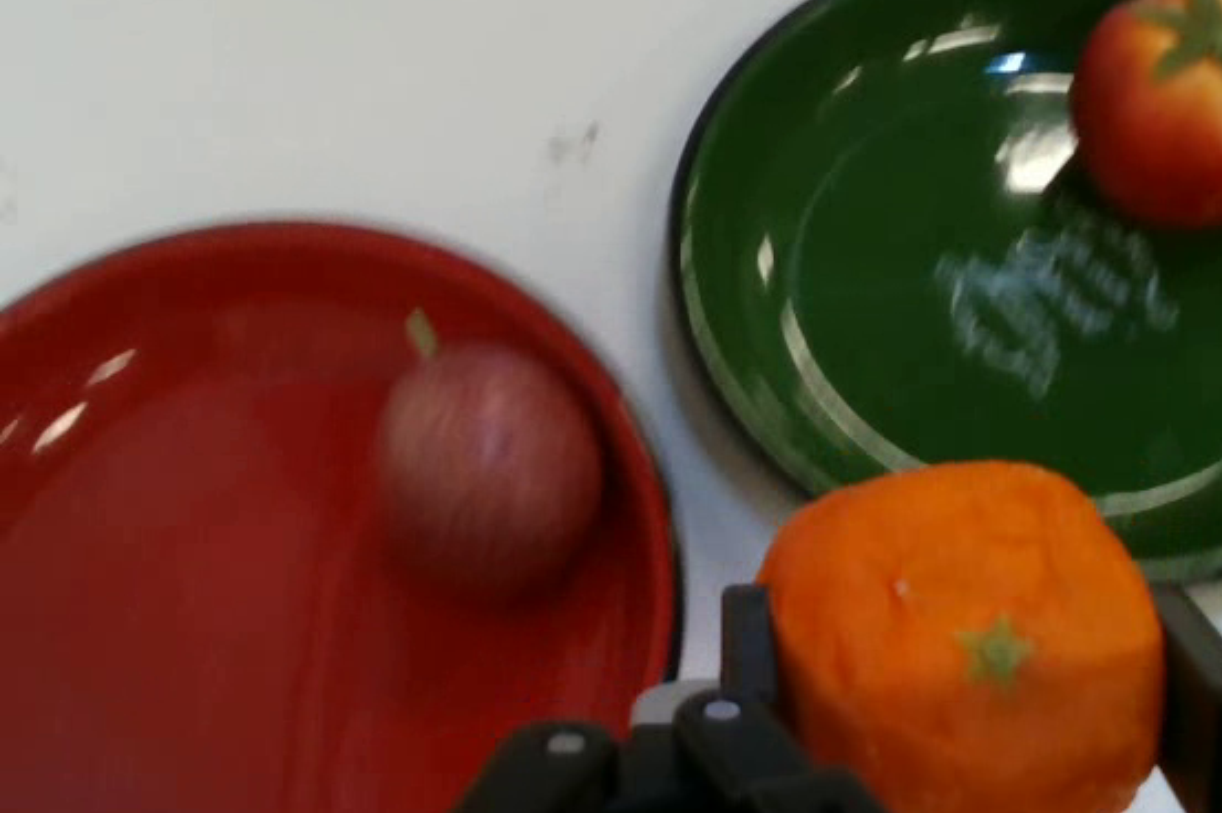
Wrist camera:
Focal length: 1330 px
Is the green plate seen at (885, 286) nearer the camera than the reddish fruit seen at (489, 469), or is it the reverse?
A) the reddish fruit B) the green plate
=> A) the reddish fruit
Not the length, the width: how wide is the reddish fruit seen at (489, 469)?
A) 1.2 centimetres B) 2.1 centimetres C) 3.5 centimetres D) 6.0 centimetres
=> D) 6.0 centimetres
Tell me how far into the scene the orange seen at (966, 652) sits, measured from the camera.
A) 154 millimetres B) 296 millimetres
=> A) 154 millimetres
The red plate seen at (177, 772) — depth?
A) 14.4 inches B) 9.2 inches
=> A) 14.4 inches
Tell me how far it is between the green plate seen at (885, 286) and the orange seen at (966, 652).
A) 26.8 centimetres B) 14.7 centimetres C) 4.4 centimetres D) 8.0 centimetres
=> A) 26.8 centimetres
